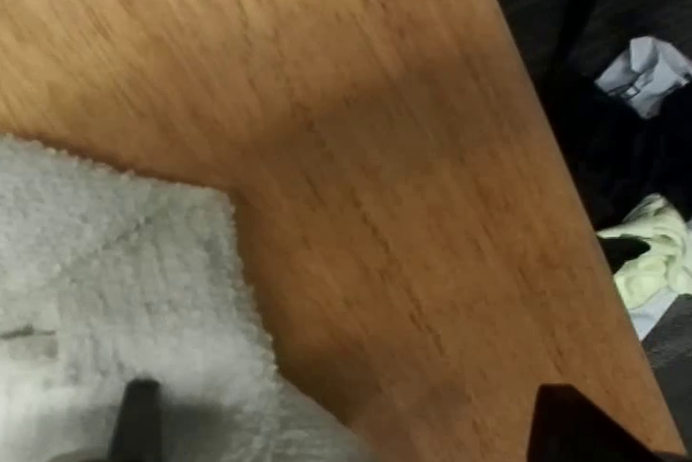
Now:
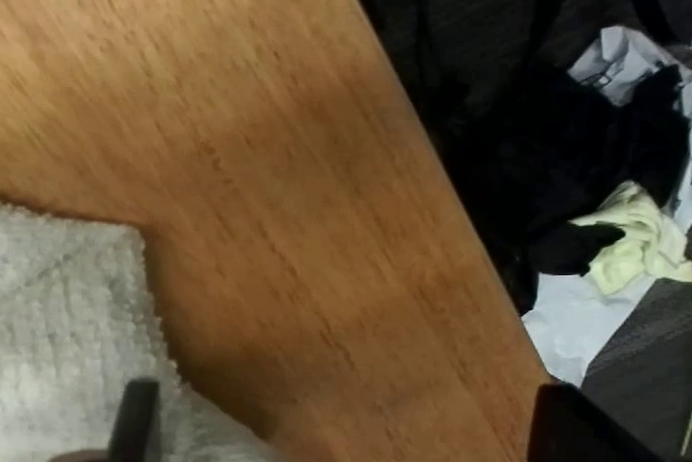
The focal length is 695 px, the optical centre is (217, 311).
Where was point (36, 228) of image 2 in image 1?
[119, 185]
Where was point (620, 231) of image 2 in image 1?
[645, 245]
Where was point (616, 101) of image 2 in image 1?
[643, 113]
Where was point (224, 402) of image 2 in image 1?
[302, 386]
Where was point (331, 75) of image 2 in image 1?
[440, 31]
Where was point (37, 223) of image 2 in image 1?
[120, 180]
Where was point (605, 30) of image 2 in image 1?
[634, 41]
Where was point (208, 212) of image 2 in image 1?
[298, 177]
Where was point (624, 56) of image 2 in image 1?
[653, 67]
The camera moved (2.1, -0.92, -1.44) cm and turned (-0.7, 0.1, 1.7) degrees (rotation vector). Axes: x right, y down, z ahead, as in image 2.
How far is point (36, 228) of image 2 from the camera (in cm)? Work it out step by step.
In image 1: (119, 185)
Lens distortion: small
Corrected for the turn = (119, 185) rotated by (0.7, -0.1, -1.7) degrees = (114, 179)
Shift in x = 114 - 36 = 78 px
Pixels from centre = 114 - 217 = -103 px
Depth = (focal length * move right - pixels from centre * move ahead) / shift = (695 * 2.1 - (-103) * (-1.44)) / 78 = (1459.5 - 148.32) / 78 = 1311.18 / 78 = 16.8 cm
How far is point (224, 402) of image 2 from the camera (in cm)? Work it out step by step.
In image 1: (302, 386)
Lens distortion: small
Corrected for the turn = (302, 386) rotated by (0.7, -0.1, -1.7) degrees = (303, 375)
Shift in x = 303 - 224 = 79 px
Pixels from centre = 303 - 217 = 86 px
Depth = (focal length * move right - pixels from centre * move ahead) / shift = (695 * 2.1 - 86 * (-1.44)) / 79 = (1459.5 - (-123.84)) / 79 = 1583.34 / 79 = 20.0 cm
